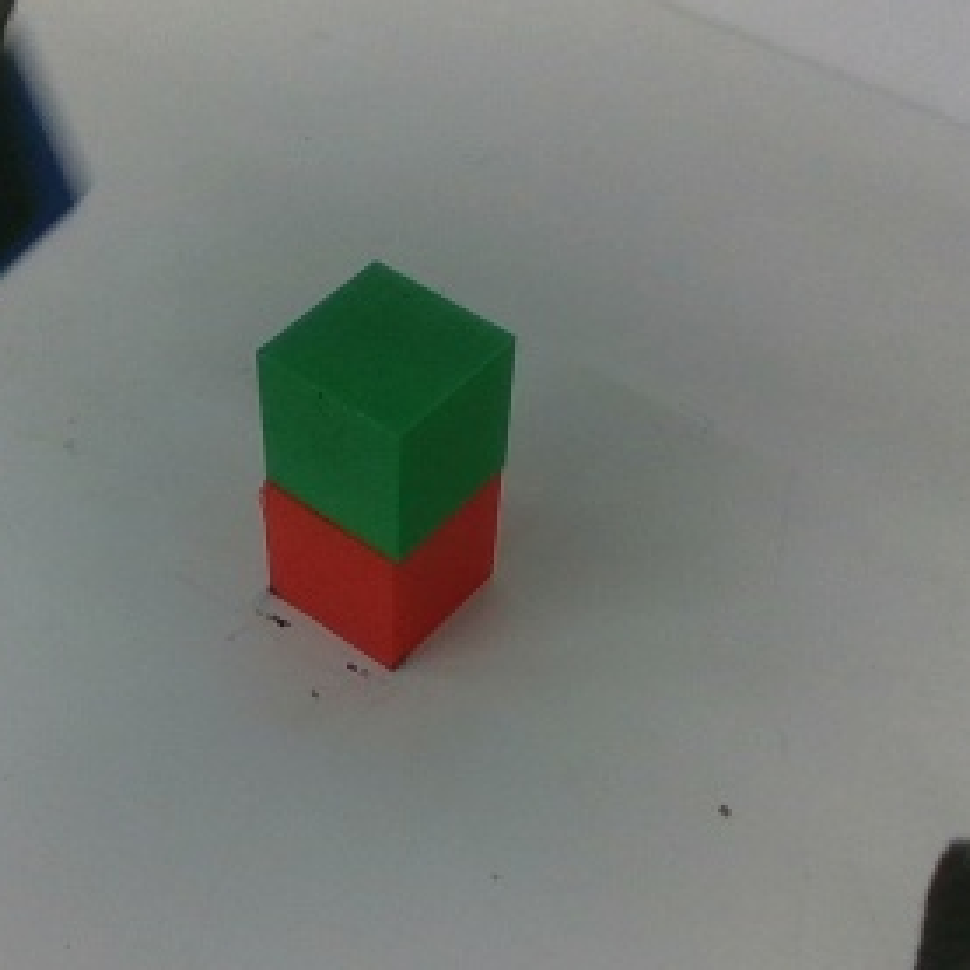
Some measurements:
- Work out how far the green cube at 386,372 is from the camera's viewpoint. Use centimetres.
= 40.7
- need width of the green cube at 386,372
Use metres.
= 0.072
